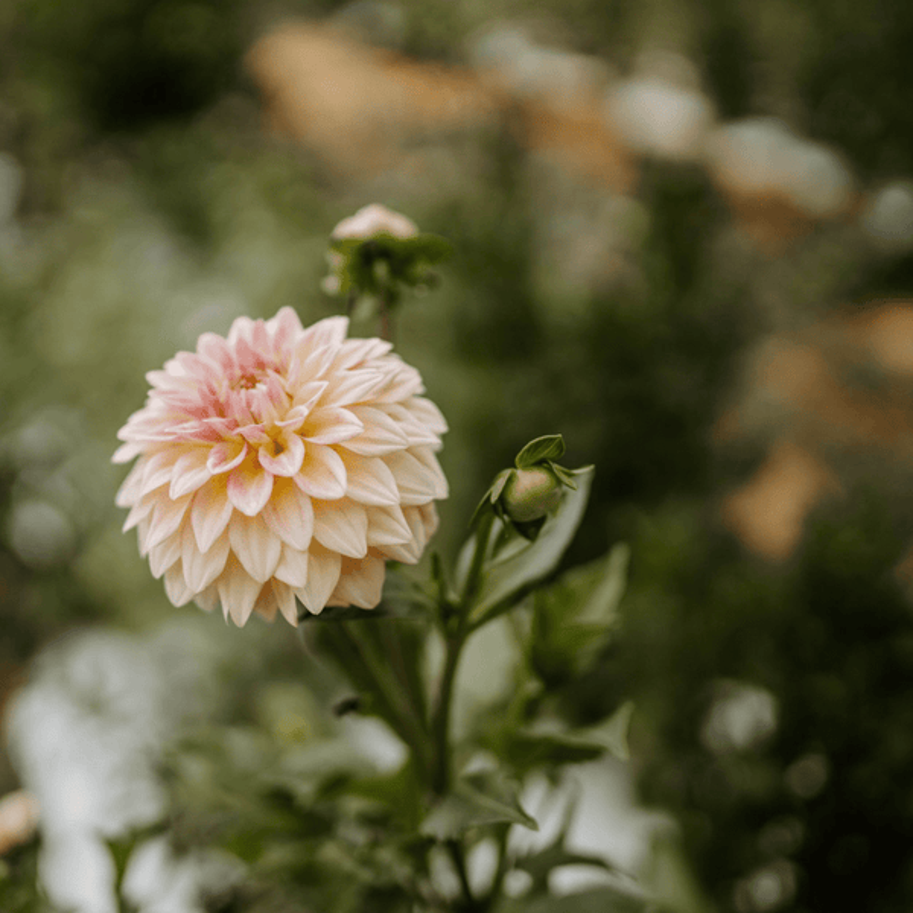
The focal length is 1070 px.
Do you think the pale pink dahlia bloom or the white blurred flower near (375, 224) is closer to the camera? The pale pink dahlia bloom.
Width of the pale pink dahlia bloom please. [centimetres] 9.6 centimetres.
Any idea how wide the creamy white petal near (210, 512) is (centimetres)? 1.1 centimetres.
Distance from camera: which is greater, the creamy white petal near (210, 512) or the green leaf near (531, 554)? The green leaf.
